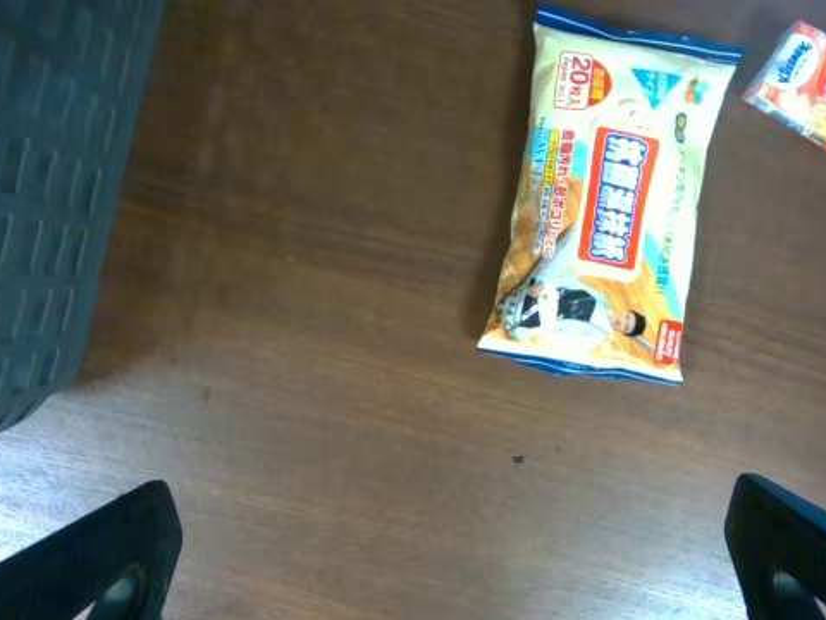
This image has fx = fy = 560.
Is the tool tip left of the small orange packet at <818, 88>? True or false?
True.

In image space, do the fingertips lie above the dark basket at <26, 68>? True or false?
False.

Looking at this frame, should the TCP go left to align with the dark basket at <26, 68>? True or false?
True.

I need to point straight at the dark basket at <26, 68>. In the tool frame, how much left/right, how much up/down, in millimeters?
Left by 191 millimeters, then up by 61 millimeters.

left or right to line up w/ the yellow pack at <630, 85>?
Right.

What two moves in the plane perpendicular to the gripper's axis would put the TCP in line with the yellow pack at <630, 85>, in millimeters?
Right by 109 millimeters, then up by 46 millimeters.

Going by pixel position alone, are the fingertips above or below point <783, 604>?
Above.

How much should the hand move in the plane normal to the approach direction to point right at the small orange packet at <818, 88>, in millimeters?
Right by 234 millimeters, then up by 44 millimeters.

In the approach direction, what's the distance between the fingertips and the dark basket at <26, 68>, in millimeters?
196 millimeters.

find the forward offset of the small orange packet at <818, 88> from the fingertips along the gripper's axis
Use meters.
0.315 meters.

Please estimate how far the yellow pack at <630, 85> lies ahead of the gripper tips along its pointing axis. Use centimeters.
30.8 centimeters.

